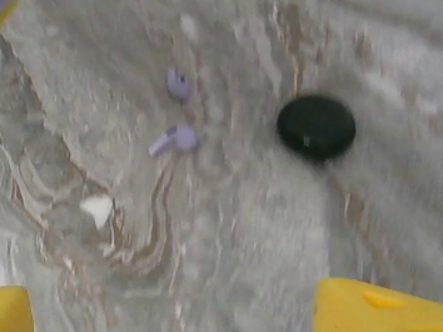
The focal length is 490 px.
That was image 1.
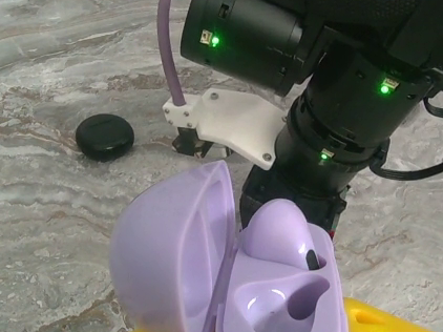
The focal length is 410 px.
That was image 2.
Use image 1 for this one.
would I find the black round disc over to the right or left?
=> right
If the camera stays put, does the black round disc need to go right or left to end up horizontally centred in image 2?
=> right
